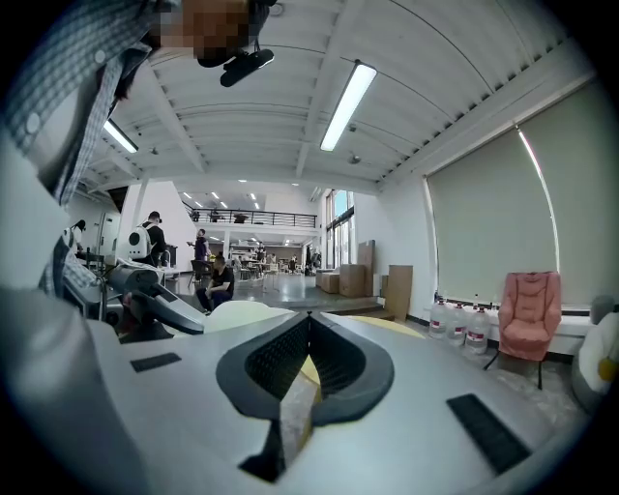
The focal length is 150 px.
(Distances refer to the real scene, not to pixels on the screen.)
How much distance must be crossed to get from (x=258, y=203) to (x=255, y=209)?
0.784 ft

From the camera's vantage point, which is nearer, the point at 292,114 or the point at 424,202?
the point at 292,114

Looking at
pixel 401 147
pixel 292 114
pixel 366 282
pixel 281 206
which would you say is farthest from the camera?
pixel 281 206

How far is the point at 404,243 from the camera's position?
2.451m

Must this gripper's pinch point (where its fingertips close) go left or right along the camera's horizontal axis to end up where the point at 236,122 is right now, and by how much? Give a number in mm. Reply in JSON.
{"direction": "left", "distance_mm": 995}

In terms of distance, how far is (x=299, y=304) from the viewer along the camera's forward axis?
2.622m

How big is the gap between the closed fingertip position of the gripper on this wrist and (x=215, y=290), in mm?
2519

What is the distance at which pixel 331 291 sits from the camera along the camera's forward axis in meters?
3.410

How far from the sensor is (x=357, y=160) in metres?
1.911

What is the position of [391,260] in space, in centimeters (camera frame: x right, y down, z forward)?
(164.6, 33.8, 277.3)

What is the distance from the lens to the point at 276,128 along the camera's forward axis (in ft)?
5.617

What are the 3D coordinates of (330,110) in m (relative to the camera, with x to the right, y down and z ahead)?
(0.243, -1.641, 1.433)

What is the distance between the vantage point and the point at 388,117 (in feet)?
4.616

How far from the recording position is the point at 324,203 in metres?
5.288

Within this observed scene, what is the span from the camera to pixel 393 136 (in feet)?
5.673

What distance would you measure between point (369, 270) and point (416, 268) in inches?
41.19

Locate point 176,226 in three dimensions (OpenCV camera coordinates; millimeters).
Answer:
(-4690, -606, 4083)

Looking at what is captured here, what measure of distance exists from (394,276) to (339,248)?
2.578 m

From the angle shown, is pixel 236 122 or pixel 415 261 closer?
pixel 236 122

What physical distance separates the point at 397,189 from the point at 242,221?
4.849m

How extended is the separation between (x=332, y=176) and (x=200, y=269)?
12.012ft

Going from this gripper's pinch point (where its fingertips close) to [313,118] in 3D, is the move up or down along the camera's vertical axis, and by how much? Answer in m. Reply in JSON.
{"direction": "up", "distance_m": 1.599}

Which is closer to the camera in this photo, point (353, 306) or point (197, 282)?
point (353, 306)

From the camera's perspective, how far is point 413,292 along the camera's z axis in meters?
2.142

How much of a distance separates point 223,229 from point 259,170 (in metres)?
3.381

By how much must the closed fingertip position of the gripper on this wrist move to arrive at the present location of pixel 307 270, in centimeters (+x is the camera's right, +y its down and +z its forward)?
(-11.8, 90.5, 520.3)

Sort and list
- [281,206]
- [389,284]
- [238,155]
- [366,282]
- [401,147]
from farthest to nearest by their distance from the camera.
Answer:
[281,206] > [366,282] > [389,284] > [238,155] > [401,147]
